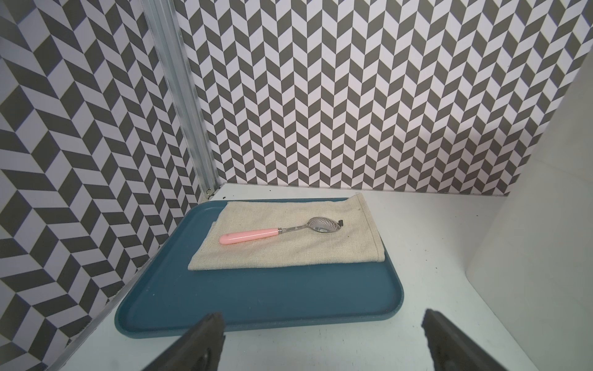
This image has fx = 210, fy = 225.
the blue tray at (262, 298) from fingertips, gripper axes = Left 59 mm, down 122 mm, forward 106 mm
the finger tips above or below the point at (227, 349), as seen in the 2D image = Above
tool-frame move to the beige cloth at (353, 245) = Right 57 mm, down 102 mm, forward 172 mm
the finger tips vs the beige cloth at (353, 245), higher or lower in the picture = Lower
